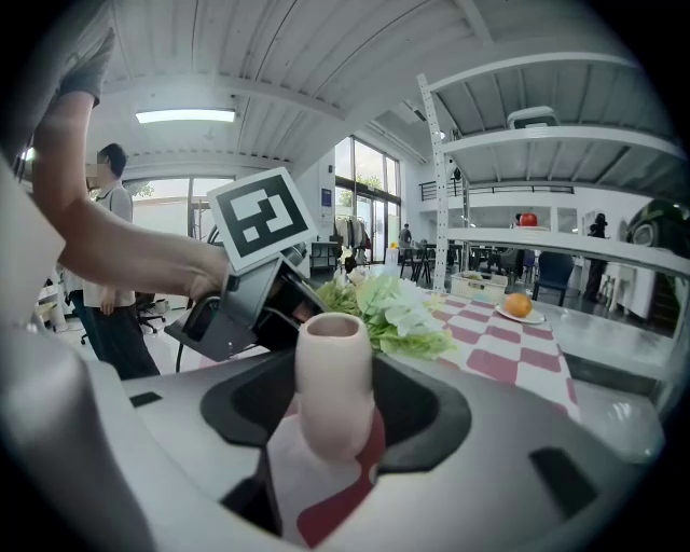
What distance separates the spot at 354,199 from the camera?
Options: 4.3 meters | 2.5 meters
Answer: 4.3 meters
What distance separates the spot at 374,210 from the camera?
Options: 4.9 meters | 3.5 meters | 6.8 meters
Answer: 4.9 meters
What distance separates the spot at 472,337 from the camera?
Options: 0.3 meters | 0.2 meters | 0.1 meters | 0.4 meters
Answer: 0.3 meters
